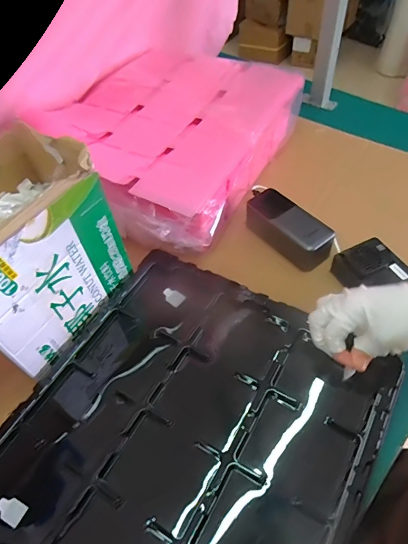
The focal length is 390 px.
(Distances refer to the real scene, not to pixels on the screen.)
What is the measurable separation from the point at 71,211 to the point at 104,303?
14.4cm

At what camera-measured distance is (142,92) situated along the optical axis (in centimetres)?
62.1

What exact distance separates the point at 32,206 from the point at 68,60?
0.43m

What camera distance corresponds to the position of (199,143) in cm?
54.1

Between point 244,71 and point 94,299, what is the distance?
44.8cm

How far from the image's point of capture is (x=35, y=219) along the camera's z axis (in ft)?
1.17

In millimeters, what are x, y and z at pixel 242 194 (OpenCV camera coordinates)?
(63, -127, 636)

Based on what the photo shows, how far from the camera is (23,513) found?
362 mm

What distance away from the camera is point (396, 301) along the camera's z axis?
1.197 feet

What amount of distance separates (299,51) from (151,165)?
85.39 inches

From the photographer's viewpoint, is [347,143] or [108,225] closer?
[108,225]

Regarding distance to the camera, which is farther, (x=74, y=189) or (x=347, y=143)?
(x=347, y=143)

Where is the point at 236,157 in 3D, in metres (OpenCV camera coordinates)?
(0.046, -0.159, 0.542)

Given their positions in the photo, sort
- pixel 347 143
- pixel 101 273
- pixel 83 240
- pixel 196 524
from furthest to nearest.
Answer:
pixel 347 143 → pixel 101 273 → pixel 83 240 → pixel 196 524

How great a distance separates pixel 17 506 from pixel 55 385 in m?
0.12

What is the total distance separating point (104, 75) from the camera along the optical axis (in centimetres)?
64.6

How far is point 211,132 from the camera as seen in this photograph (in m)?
0.55

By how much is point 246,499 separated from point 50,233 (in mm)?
310

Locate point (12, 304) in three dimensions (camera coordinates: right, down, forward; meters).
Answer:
(-0.183, 0.031, 0.372)

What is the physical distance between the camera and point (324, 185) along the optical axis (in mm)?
675

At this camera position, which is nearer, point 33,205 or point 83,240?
point 33,205

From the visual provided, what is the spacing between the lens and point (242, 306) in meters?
0.48

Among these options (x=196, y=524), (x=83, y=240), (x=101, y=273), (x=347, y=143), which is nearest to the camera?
(x=196, y=524)
